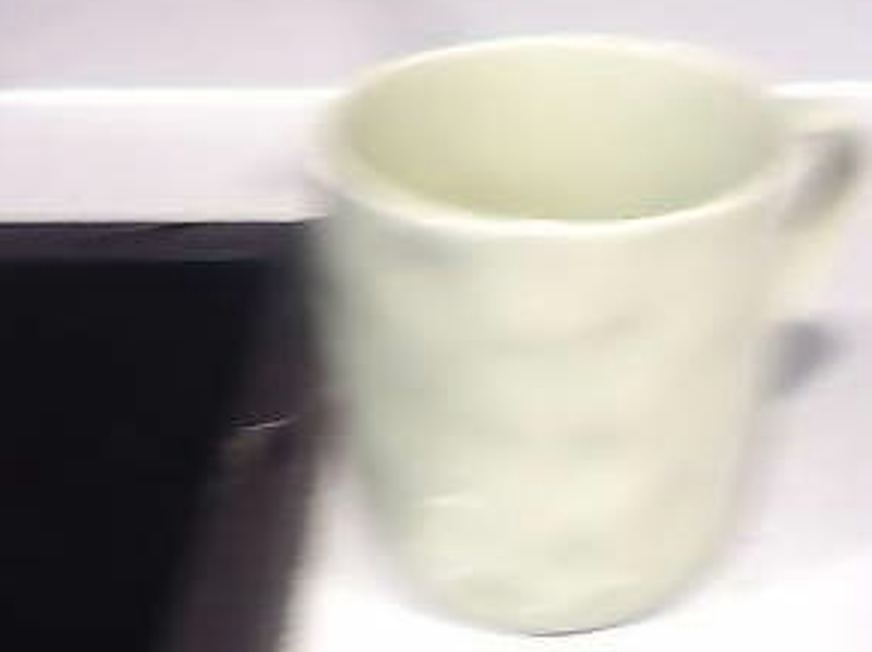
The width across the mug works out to 0.091 m.
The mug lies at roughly 0.221 m from the camera.
